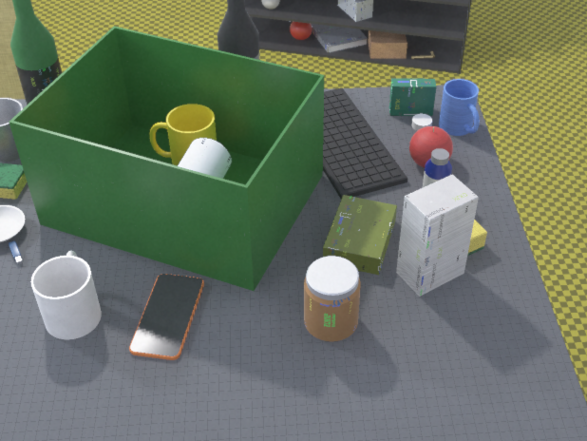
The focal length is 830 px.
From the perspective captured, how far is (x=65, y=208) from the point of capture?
1378 mm

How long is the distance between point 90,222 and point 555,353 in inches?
29.91

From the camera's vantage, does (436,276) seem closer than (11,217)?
Yes

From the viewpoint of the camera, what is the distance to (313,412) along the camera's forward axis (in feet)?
3.822

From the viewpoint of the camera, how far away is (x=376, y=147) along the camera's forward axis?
1.551 meters

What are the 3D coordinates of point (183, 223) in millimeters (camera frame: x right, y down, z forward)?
(-167, 5, 1281)

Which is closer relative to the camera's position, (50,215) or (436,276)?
(436,276)

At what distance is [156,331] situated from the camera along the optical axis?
1.260 m

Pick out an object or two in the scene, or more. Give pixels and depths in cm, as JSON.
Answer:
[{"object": "box", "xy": [412, 97], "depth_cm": 161.6}, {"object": "phone", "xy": [167, 316], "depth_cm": 127.9}, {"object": "mug", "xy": [69, 309], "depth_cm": 121.7}]

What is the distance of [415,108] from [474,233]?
1.228 ft

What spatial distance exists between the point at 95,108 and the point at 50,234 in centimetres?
23.9

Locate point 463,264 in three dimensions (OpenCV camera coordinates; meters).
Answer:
(0.271, 0.071, 1.326)

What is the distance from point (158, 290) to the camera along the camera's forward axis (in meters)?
1.318

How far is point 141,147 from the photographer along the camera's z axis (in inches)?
62.18

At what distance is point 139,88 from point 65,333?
514 millimetres

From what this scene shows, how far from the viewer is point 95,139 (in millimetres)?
1518

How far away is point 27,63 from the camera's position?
4.909 feet
